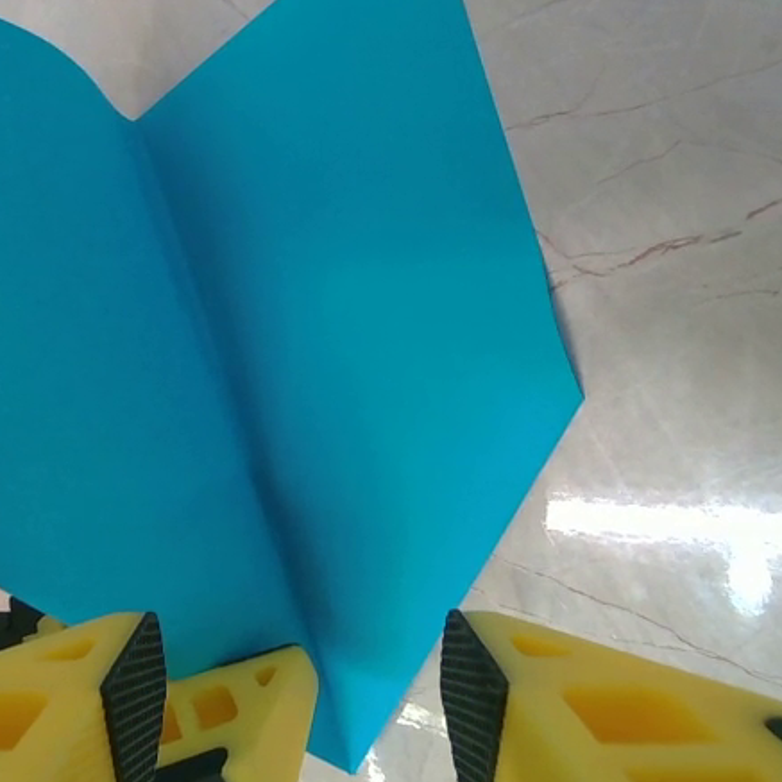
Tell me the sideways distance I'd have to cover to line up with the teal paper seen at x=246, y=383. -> Left 13 mm
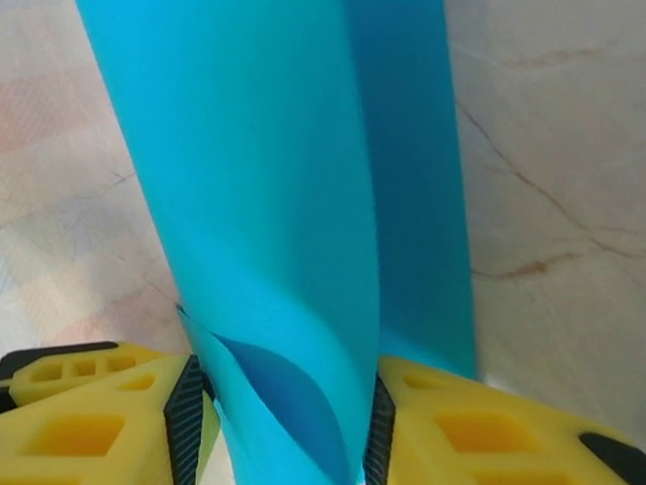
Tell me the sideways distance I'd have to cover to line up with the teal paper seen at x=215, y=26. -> Left 10 mm
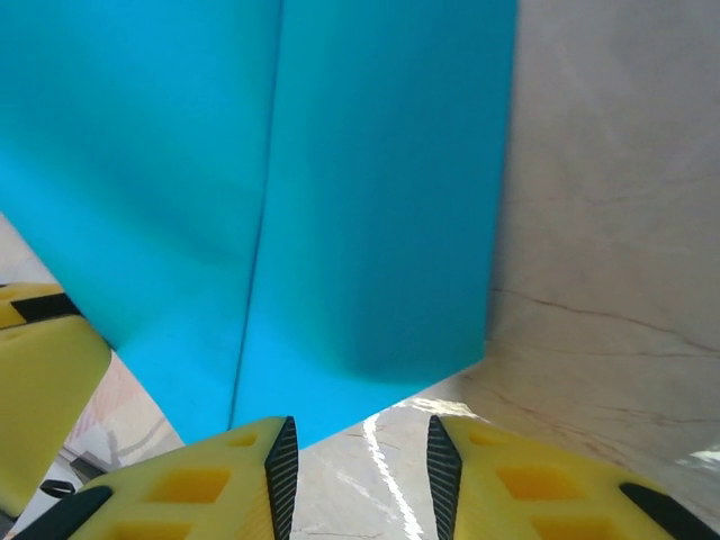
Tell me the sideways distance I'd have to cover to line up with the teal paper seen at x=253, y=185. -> Left 21 mm
